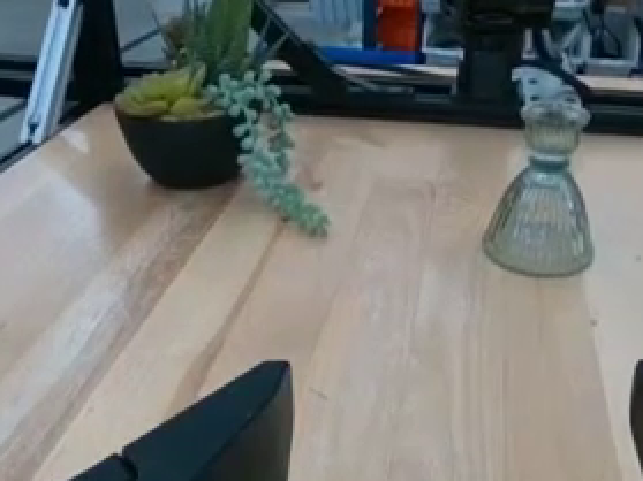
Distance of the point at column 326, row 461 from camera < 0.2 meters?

No.

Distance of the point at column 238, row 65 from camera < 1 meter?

Yes.

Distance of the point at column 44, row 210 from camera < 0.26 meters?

No.

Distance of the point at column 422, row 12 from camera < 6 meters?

Yes.

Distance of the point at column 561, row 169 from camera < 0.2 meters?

No.

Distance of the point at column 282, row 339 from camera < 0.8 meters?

Yes.

